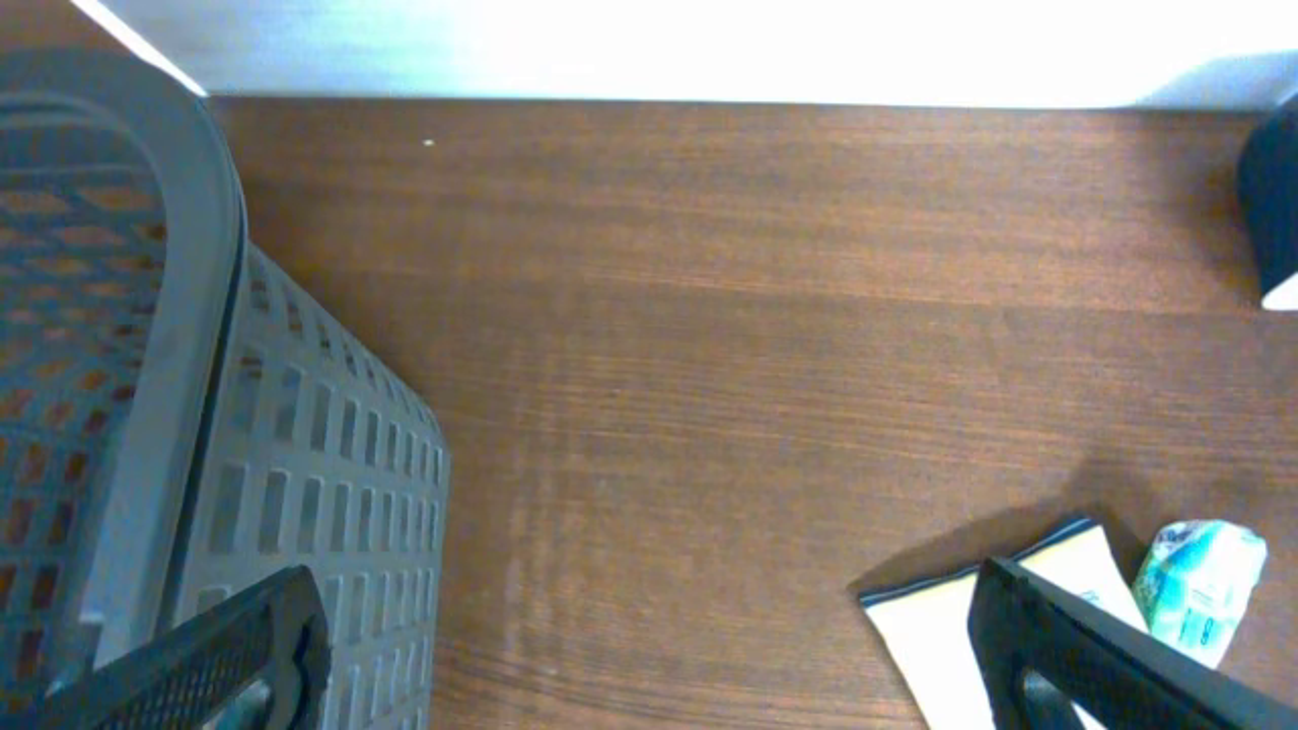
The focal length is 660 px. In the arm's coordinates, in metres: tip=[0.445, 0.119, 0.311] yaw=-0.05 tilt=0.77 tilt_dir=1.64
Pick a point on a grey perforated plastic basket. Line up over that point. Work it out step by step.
Grey perforated plastic basket: pixel (195, 495)
Spot straight below the gripper: (709, 579)
Error right in the picture ≈ -0.120 m
Error up in the picture ≈ 0.021 m
Picture right, in the arm's axes = (cos(yaw), sin(yaw)) = (cos(-0.05), sin(-0.05)) = (0.999, -0.050)
Picture up, in the arm's axes = (-sin(yaw), cos(yaw)) = (0.050, 0.999)
Move = error right * picture right + error up * picture up = -0.120 * (0.999, -0.050) + 0.021 * (0.050, 0.999) = (-0.119, 0.027) m
Goal = tip + move = (0.445, 0.119) + (-0.119, 0.027) = (0.326, 0.146) m
Length of the move = sqrt((-0.119)^2 + 0.027^2) = 0.122 m
Lined up before moving (within 0.02 m)? 0.122 >= 0.02, so no
